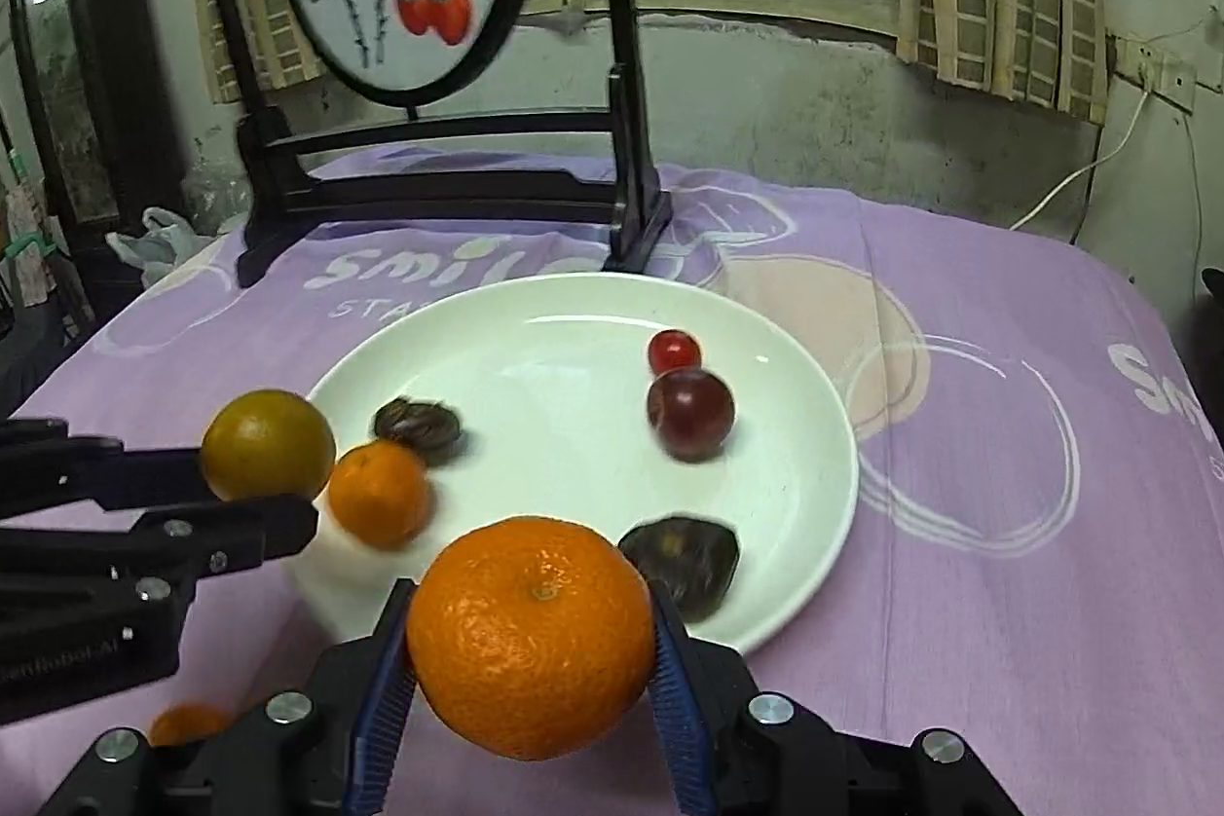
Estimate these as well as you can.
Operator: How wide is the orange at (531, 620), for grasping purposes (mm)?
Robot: 42 millimeters wide.
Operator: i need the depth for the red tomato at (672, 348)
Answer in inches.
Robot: Looks like 11.3 inches.
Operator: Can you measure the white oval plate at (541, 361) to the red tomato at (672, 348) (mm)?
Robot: Best guess: 76 millimeters.
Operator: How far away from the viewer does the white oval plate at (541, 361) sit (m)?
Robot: 0.328 meters or so.
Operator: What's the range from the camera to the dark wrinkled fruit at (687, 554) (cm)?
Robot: I'd estimate 19.9 centimeters.
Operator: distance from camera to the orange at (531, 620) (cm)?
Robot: 9.2 centimeters from the camera.
